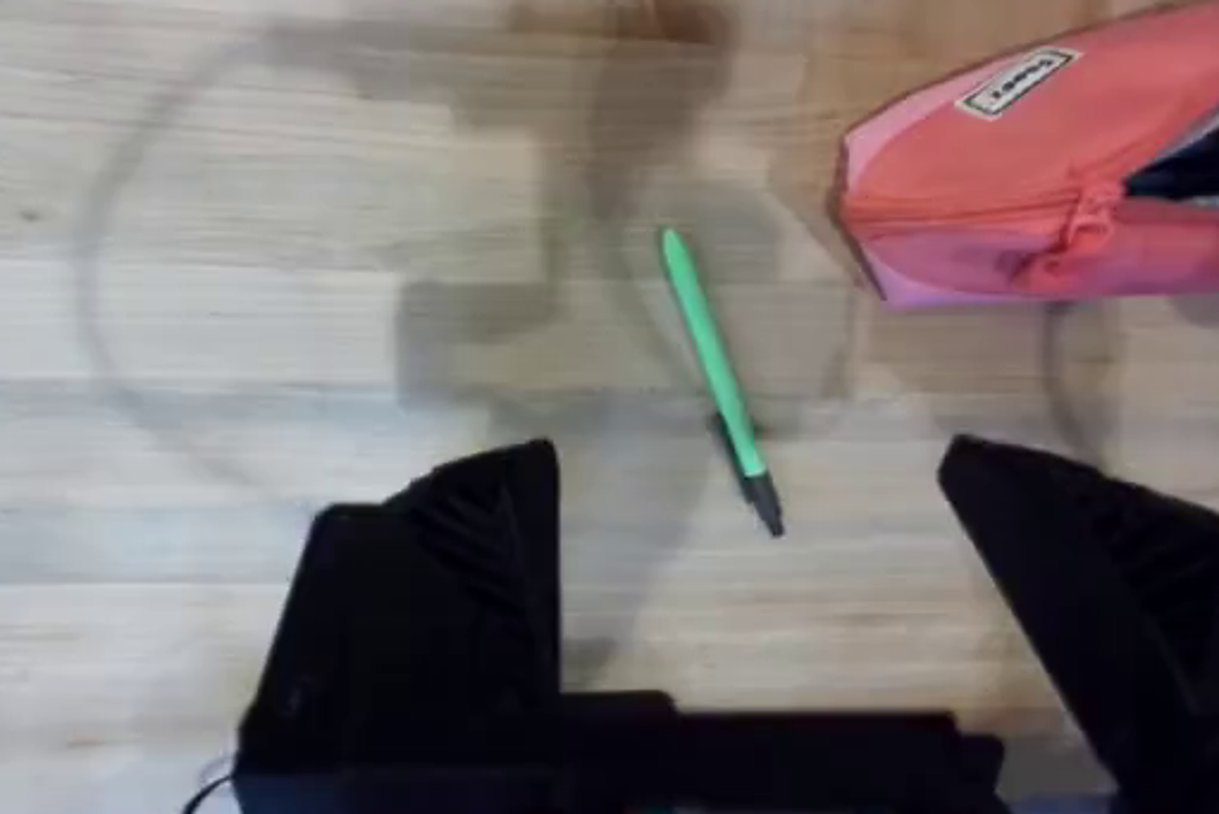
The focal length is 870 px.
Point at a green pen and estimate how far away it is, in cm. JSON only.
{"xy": [712, 352], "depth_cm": 36.2}
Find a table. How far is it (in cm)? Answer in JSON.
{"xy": [158, 251], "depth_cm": 33.6}
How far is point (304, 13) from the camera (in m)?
0.317
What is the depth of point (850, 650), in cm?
42.1
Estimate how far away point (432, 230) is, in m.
0.343
